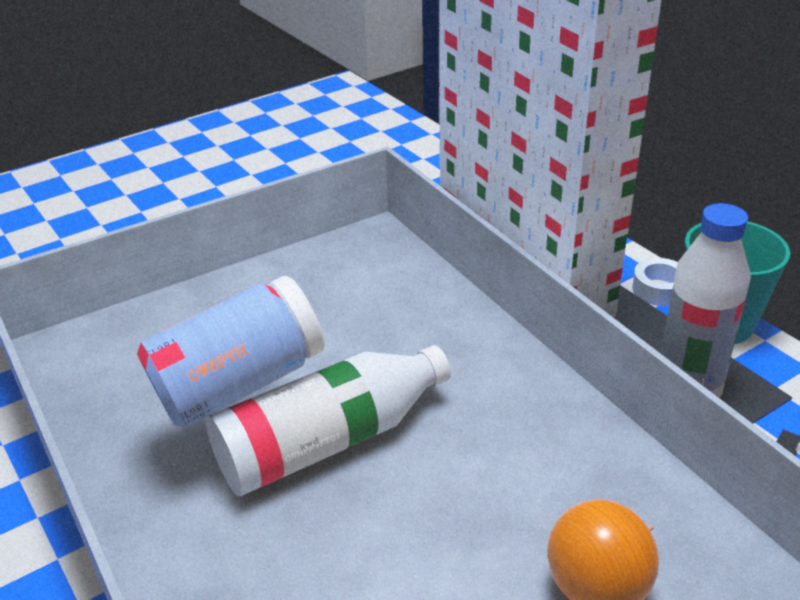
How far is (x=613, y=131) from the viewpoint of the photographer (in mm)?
673

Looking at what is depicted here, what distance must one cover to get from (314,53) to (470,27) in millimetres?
2339

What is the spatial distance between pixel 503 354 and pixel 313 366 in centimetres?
16.0

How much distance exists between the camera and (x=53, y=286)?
813 millimetres

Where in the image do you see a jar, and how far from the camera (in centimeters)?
(231, 350), 63.1 centimeters

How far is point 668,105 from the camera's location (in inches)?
103.15

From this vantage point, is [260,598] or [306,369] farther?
[306,369]

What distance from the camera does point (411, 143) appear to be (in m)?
1.099

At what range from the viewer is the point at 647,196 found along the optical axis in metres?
2.230

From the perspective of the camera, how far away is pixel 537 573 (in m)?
0.608

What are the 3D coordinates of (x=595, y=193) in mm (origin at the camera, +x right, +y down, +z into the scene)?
(147, -80, 699)

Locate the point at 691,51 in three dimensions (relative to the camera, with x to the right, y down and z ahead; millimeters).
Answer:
(915, -780, 2921)

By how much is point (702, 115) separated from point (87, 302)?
211.7 cm

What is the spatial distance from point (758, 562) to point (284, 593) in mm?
310

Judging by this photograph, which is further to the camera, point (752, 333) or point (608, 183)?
point (752, 333)

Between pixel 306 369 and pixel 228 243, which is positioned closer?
pixel 306 369

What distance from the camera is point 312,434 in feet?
2.145

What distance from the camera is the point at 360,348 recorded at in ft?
2.611
